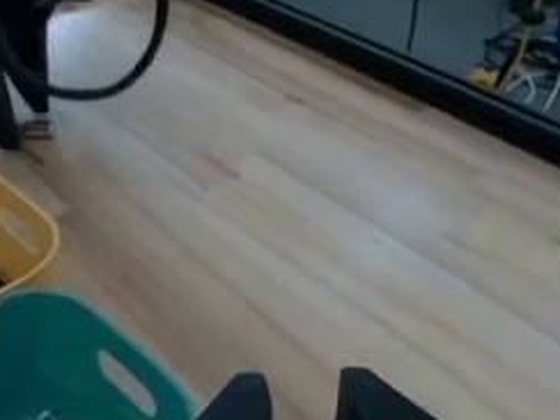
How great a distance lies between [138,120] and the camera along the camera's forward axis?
0.495 meters

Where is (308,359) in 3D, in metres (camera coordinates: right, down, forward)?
(0.012, 0.066, 0.330)

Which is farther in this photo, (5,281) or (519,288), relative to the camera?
(519,288)

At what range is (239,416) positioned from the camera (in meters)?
0.087

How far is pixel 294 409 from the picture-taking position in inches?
12.04

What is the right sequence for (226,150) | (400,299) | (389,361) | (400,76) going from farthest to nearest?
(400,76) → (226,150) → (400,299) → (389,361)

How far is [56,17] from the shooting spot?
0.633 m

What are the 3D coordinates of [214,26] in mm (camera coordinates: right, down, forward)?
(-55, -149, 631)

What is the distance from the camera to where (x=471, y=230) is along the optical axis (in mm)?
413

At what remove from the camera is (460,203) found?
435 millimetres

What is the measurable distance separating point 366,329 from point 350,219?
8.6cm

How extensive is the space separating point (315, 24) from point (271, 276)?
28.7 centimetres

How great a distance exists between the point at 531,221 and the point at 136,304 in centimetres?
21.9

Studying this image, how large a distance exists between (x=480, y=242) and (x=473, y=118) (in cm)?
12.8

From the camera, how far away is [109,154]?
461 millimetres

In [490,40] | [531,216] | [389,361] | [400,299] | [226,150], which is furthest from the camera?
[490,40]

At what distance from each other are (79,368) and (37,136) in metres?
0.240

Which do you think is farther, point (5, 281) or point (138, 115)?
point (138, 115)

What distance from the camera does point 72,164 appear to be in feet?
1.475

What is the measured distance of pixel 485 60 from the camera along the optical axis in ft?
8.143

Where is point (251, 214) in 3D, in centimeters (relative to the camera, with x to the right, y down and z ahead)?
(-1.6, 0.3, 41.5)

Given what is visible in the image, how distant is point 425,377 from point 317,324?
0.054m
